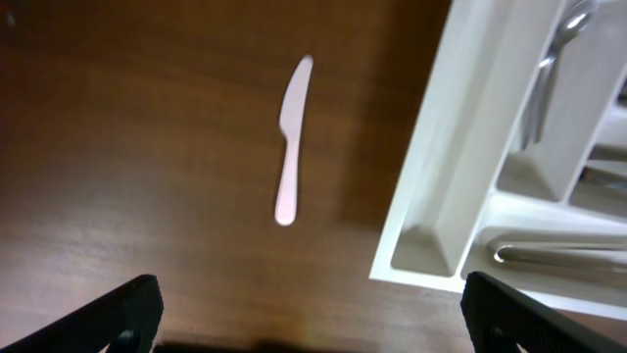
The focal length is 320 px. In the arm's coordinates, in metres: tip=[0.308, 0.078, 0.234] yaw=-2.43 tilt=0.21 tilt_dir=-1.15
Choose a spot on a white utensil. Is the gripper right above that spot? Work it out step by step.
White utensil: pixel (292, 108)
Going straight down, the gripper lands at: (299, 149)
Offset right in the picture ≈ -0.007 m
Offset up in the picture ≈ 0.043 m
Picture right, in the arm's axes = (cos(yaw), sin(yaw)) = (cos(-2.43), sin(-2.43)) = (-0.757, -0.653)
Picture up, in the arm's axes = (-sin(yaw), cos(yaw)) = (0.653, -0.757)
Move = offset right × picture right + offset up × picture up = -0.007 × (-0.757, -0.653) + 0.043 × (0.653, -0.757) = (0.033, -0.028) m
New position = tip + move = (0.308, 0.078) + (0.033, -0.028) = (0.341, 0.050) m
Distance to move = √(0.033² + (-0.028)²) = 0.043 m
Lined up (within 0.02 m)? 0.043 ≥ 0.02, so no
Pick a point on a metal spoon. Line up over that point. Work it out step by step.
Metal spoon: pixel (575, 20)
Going straight down, the gripper lands at: (299, 149)
Offset right in the picture ≈ 0.266 m
Offset up in the picture ≈ 0.128 m
Picture right, in the arm's axes = (cos(yaw), sin(yaw)) = (cos(-2.43), sin(-2.43)) = (-0.757, -0.653)
Picture up, in the arm's axes = (-sin(yaw), cos(yaw)) = (0.653, -0.757)
Move = offset right × picture right + offset up × picture up = 0.266 × (-0.757, -0.653) + 0.128 × (0.653, -0.757) = (-0.118, -0.271) m
New position = tip + move = (0.308, 0.078) + (-0.118, -0.271) = (0.190, -0.193) m
Distance to move = √((-0.118)² + (-0.271)²) = 0.296 m
Lined up before the move (within 0.02 m)? 0.296 ≥ 0.02, so no
